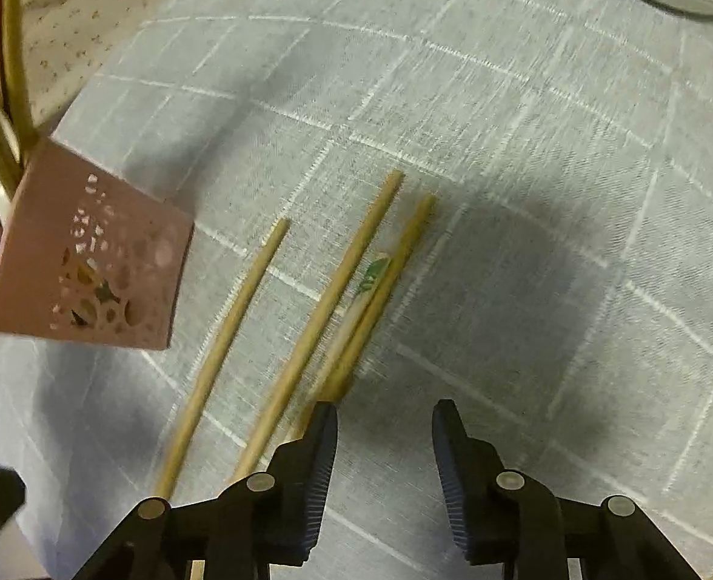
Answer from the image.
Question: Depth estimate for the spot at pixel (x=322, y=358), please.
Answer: Roughly 14.6 centimeters

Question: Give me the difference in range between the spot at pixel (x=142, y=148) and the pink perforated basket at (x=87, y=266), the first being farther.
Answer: Roughly 8.8 centimeters

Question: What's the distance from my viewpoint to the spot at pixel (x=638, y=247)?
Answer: Roughly 12.4 centimeters

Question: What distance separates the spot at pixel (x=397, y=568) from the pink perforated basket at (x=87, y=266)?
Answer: Roughly 17.3 centimeters

